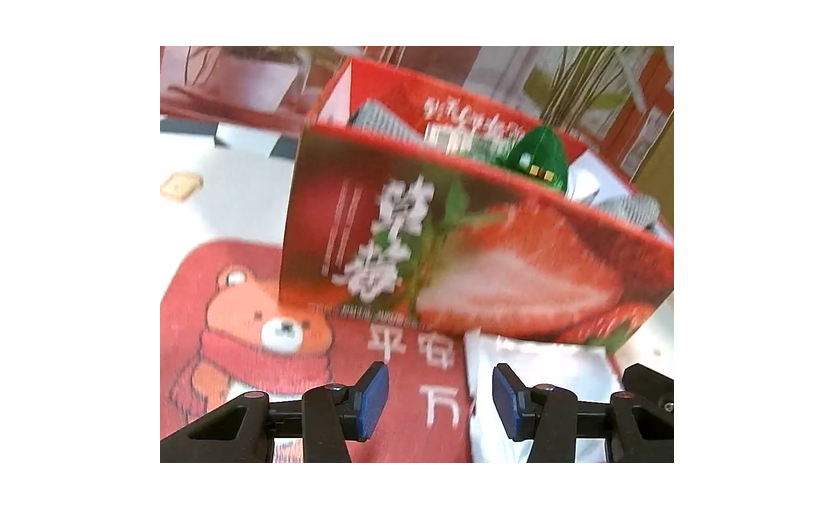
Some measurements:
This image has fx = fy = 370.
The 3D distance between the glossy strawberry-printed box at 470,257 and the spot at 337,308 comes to 4 inches.
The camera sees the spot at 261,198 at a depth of 12 inches.
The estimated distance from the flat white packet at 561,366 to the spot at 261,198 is 11 inches.
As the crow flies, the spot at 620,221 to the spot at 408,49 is 17 inches.
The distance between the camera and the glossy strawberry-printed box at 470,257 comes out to 8 inches.
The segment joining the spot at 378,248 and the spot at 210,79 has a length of 20 inches.
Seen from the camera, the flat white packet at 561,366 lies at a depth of 10 inches.
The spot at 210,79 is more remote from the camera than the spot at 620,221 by 10 inches.
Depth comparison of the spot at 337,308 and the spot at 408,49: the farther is the spot at 408,49.
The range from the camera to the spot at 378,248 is 8 inches.
